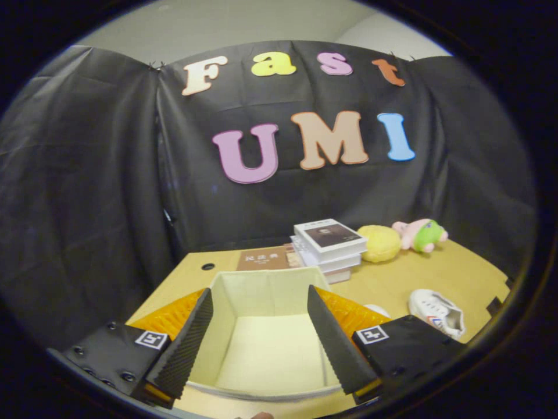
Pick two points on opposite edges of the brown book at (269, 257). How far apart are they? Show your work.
True size ≈ 18.1 cm
Opposite edges: (238, 261), (287, 256)
Size in the image = sqrt((287 - 238)^2 + (261 - 256)^2) = 49 px
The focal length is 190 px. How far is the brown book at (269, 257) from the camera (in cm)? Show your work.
Distance = focal length * true size / size in the image = 190 * 18.1 / 49 = 70.2 cm
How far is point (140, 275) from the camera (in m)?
0.683
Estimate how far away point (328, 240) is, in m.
0.561
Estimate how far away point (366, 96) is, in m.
0.741
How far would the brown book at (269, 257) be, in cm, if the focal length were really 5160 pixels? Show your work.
Distance = focal length * true size / size in the image = 5160 * 18.1 / 49 = 1906.0 cm
